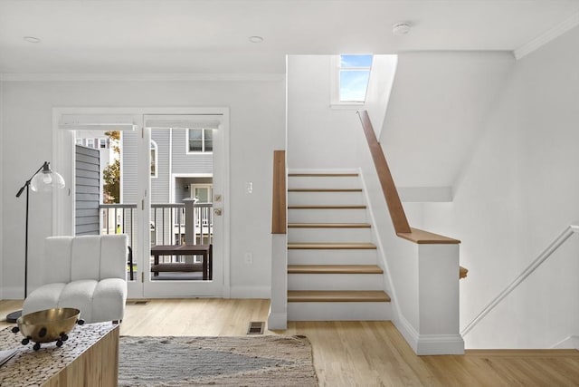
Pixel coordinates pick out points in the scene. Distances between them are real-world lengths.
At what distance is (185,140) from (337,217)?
76.4 inches

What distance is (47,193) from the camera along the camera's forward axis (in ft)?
15.4

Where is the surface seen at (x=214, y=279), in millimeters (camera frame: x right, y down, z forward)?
(-836, 963, 4719)

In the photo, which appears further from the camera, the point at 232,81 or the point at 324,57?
the point at 324,57

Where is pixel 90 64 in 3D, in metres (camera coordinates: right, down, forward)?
(-2.04, -1.32, 4.31)

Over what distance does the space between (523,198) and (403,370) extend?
2143 mm

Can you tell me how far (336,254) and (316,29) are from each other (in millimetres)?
2144

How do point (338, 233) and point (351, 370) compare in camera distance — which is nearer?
point (351, 370)

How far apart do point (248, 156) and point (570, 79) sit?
10.0 feet

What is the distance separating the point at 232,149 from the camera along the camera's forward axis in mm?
4715

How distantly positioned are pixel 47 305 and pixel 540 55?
14.9ft

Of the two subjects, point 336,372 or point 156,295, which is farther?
point 156,295

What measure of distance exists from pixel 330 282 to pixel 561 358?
1871mm

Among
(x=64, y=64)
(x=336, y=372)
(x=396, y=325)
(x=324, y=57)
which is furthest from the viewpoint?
(x=324, y=57)

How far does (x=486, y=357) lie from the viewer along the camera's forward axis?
2945 millimetres

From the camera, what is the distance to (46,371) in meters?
1.55

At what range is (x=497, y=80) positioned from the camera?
13.6ft

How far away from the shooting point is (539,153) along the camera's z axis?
3.70 metres

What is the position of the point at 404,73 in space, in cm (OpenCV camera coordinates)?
(113, -117, 411)

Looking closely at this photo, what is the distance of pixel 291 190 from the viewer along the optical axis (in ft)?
17.2

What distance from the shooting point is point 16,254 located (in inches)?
184

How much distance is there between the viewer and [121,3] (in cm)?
291

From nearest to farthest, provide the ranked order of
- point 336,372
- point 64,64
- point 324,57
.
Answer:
1. point 336,372
2. point 64,64
3. point 324,57
